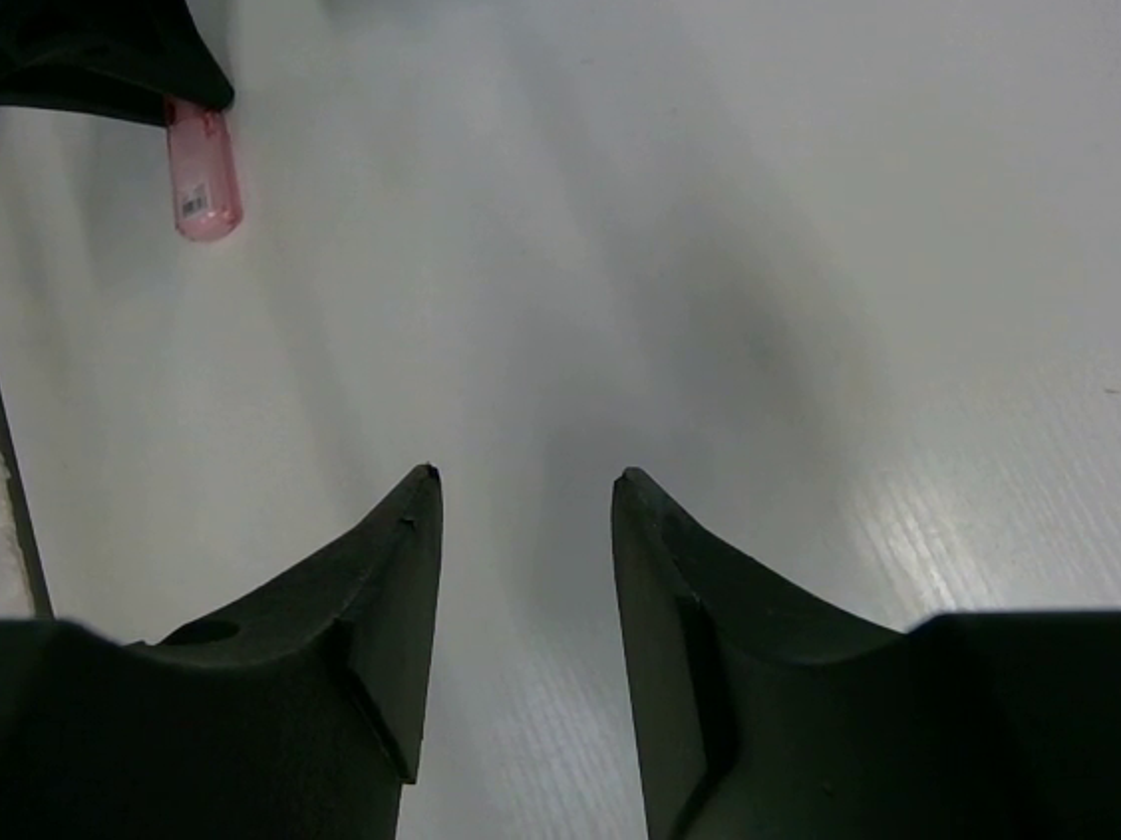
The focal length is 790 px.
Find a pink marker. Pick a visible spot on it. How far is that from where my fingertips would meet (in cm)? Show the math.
Where the fingertips would meet: pixel (526, 486), depth: about 14.9 cm
Pink marker: pixel (201, 159), depth: about 32.0 cm
Forward = object depth - fingertip depth = 32.0 - 14.9 = 17.1 cm
Right of the fingertips: about -13.7 cm
Down from the fingertips: about -10.9 cm
Total distance = sqrt(forward^2 + right^2 + down^2) = sqrt(17.1^2 + (-13.7)^2 + (-10.9)^2) = 24.5 cm
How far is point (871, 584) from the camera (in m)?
0.226
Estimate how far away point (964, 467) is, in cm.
22.2
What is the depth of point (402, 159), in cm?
29.6
